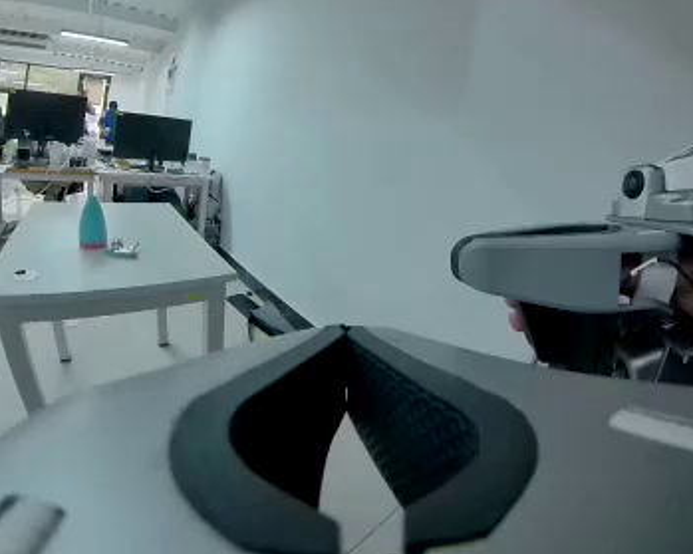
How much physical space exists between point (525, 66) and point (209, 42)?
311.6 cm

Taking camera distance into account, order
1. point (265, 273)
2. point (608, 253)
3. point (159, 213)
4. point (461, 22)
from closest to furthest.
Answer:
point (608, 253) → point (461, 22) → point (159, 213) → point (265, 273)

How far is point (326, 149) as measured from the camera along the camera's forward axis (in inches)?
56.37

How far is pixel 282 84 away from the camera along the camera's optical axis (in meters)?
1.584

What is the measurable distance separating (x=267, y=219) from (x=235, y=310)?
0.625 m

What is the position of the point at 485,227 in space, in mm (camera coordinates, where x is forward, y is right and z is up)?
(984, 483, 153)

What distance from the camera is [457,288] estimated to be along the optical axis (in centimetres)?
111.3

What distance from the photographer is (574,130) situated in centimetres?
69.9

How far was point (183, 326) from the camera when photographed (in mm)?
1637

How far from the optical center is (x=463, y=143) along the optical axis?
955 mm

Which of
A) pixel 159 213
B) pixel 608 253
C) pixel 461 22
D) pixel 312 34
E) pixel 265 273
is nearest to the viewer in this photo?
pixel 608 253

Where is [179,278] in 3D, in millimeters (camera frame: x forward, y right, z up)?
(674, -391, -21)

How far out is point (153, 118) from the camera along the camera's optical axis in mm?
1820

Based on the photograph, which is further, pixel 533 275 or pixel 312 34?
pixel 312 34

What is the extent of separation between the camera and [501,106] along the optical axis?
32.47 inches

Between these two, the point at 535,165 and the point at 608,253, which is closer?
the point at 608,253

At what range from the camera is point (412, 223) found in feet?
3.892

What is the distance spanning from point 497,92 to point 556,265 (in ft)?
3.356

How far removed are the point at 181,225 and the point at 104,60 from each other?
5380mm

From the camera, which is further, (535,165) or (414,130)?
(414,130)

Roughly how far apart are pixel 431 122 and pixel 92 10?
492.1 centimetres

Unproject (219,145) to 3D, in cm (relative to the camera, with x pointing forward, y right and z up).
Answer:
(231.0, -112.3, 108.5)

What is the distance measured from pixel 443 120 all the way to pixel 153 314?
72.26 inches
